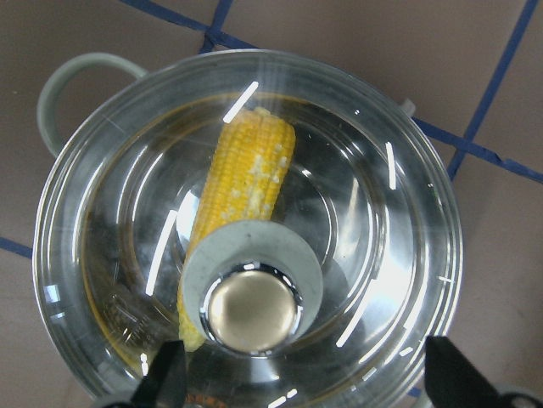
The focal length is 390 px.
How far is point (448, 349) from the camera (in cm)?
13.1
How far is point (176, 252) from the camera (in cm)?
30.1
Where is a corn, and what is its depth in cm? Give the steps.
Location: (255, 148)
Opposite edges: (207, 178), (276, 199)
Span in pixels = √((276 - 207)² + (199 - 178)²) = 72 px
Actual span ≈ 5.1 cm
Depth = focal length × actual span / span in pixels = 390 × 5.1 / 72 = 27.6 cm
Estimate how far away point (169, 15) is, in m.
0.362
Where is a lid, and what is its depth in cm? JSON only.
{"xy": [365, 197], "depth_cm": 29.5}
